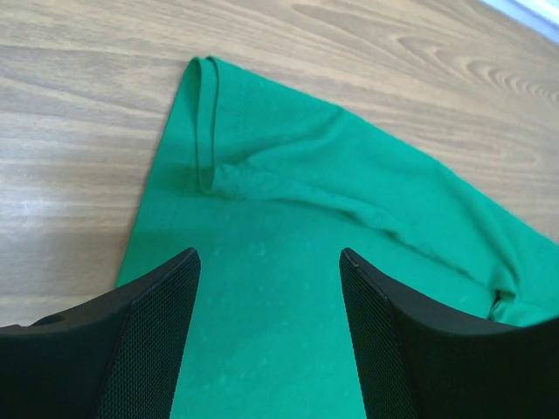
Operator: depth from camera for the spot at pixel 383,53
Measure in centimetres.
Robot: Depth: 27.0 cm.
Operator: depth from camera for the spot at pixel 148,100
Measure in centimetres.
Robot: Depth: 18.9 cm.
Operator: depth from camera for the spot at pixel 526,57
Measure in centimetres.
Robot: Depth: 37.0 cm.
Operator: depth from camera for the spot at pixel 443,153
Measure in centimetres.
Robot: Depth: 31.2 cm.
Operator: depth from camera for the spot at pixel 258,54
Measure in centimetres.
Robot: Depth: 21.9 cm.
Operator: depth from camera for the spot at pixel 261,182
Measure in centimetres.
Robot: Depth: 21.8 cm.
